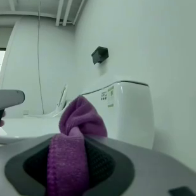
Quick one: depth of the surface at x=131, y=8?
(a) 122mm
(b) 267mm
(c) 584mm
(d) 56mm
c
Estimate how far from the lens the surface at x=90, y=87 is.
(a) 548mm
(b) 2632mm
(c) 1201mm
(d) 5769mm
a
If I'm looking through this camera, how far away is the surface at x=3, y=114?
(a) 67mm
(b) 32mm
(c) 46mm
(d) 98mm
d
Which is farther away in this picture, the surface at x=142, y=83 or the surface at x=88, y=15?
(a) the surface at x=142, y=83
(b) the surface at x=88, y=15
b
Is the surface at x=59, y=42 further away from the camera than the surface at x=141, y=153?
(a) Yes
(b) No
a
